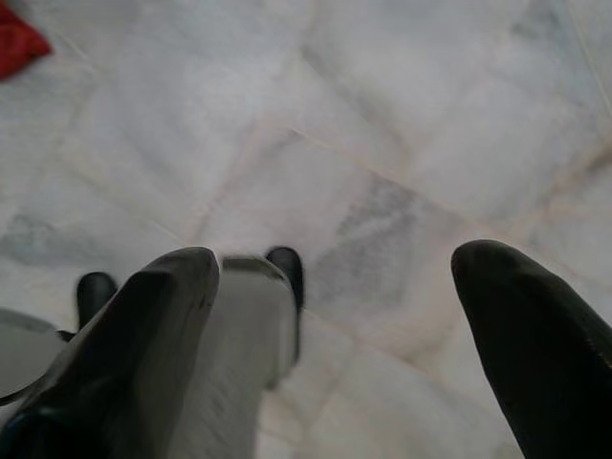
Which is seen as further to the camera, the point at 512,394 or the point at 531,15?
the point at 531,15

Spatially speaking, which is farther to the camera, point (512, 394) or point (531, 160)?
point (531, 160)

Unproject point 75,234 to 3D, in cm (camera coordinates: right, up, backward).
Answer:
(-37.7, -1.8, -63.0)

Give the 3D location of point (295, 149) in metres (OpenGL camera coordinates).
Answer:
(-0.014, 0.119, -0.618)

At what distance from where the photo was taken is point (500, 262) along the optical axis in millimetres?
84

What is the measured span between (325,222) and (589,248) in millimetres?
425

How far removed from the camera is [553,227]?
611 mm

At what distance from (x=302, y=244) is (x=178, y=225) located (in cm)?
20.4

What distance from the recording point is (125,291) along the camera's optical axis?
0.07 metres

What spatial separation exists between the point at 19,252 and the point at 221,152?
0.37m

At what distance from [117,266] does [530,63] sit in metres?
0.74

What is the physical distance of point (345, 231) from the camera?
2.026ft

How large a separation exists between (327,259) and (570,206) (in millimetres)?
398

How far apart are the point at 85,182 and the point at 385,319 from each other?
0.54 meters

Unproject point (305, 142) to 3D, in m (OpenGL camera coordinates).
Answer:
(0.001, 0.129, -0.618)

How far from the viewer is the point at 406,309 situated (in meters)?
0.62

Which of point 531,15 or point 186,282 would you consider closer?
point 186,282

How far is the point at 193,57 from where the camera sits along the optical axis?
2.042 feet

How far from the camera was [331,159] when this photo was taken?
0.62 meters

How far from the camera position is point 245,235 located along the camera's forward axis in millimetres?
622

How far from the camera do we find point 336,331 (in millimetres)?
620
